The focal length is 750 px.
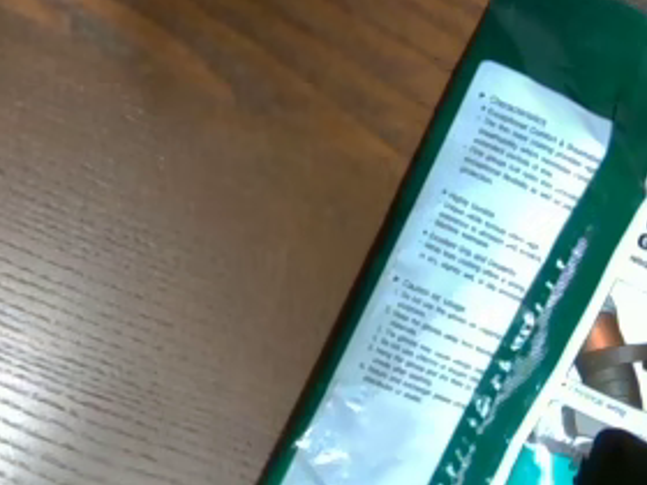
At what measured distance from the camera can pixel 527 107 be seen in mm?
260

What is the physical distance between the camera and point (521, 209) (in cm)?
26.3

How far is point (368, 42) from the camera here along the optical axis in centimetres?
25.4

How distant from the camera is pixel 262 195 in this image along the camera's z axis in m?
0.256

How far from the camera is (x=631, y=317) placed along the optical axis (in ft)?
0.904

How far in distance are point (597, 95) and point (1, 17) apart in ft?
0.658

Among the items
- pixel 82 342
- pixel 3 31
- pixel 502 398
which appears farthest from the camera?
pixel 502 398

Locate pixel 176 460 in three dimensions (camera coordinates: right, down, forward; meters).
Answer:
(-0.053, 0.078, 0.267)

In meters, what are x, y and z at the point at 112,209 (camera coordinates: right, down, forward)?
(-0.071, -0.011, 0.246)

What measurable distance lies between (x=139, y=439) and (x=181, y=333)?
4.1 centimetres

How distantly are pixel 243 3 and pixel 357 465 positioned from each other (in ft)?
0.536

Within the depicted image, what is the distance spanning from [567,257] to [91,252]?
0.162 m

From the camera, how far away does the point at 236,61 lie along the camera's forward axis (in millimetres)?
246

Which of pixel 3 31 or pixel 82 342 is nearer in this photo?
pixel 3 31

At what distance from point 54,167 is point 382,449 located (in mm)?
149

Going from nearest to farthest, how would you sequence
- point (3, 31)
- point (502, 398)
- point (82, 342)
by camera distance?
point (3, 31) < point (82, 342) < point (502, 398)

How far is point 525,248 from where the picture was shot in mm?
266

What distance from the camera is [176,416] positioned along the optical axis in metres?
0.264

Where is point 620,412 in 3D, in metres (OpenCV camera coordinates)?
(0.104, 0.060, 0.282)

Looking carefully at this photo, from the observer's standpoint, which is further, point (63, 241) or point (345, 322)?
point (345, 322)

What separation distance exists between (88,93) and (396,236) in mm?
113

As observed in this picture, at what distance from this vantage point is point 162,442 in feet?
0.868

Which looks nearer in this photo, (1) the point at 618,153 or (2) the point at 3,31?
(2) the point at 3,31
